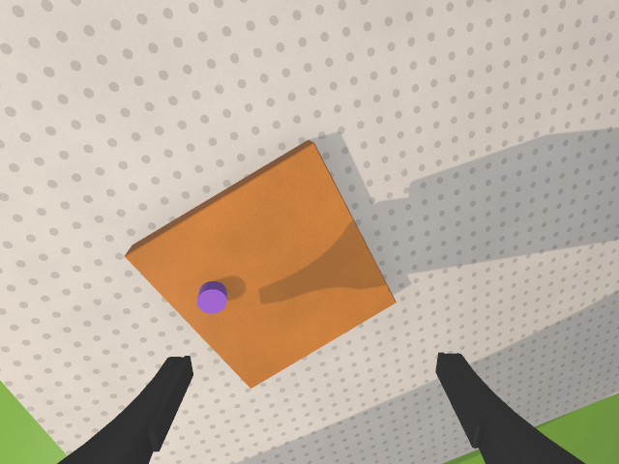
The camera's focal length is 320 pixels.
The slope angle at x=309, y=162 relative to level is 0 degrees.
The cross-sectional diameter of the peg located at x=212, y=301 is 1.2 cm.
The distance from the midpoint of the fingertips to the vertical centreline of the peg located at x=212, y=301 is 3.7 cm.
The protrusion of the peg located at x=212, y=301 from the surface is 0.7 cm.
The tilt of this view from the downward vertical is 25 degrees.
